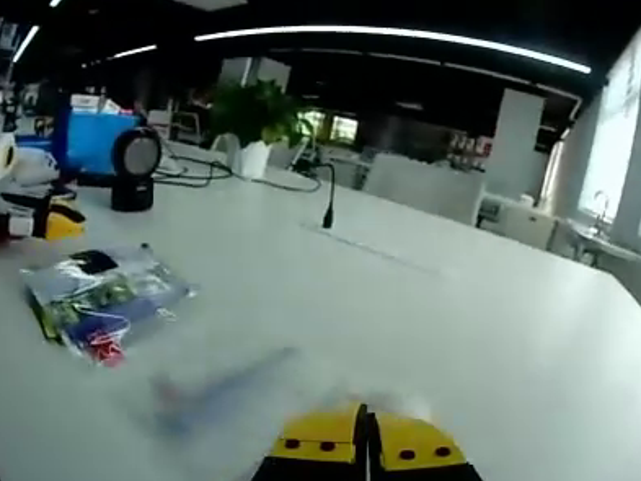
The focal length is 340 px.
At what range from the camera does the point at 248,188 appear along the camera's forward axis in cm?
87.8

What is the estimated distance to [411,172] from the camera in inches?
49.17

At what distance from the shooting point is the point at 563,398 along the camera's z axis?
230 millimetres

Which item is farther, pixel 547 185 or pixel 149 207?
pixel 547 185

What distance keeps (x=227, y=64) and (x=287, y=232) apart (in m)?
5.938

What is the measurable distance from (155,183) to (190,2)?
4.367 m

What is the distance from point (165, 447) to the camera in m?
0.154

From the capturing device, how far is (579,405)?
21.9 centimetres

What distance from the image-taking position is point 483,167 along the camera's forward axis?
474.4 centimetres

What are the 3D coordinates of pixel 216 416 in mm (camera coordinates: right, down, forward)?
(-68, 106, 187)

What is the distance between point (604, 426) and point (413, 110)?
5.359 m

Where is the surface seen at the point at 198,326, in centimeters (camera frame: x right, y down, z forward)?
(-10.5, 7.2, 27.4)

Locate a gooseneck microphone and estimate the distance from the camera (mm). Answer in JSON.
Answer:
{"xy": [327, 217], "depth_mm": 658}

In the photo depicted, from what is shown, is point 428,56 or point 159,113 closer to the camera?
point 159,113

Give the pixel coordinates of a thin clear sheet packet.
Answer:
(225,385)

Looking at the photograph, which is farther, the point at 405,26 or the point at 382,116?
the point at 382,116

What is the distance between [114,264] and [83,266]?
0.035 m

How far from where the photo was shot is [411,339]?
0.315 meters

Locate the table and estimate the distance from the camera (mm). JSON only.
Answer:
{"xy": [493, 328], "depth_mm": 357}

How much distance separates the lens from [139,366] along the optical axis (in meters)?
0.210
